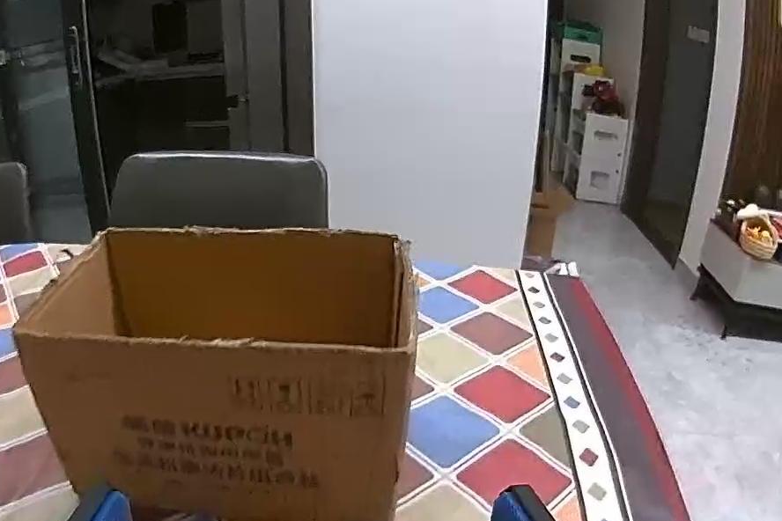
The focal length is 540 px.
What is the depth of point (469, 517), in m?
0.35
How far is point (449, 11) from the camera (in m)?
1.13
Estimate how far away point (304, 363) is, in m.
0.27
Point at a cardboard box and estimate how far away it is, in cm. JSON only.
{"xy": [222, 372], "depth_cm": 27.6}
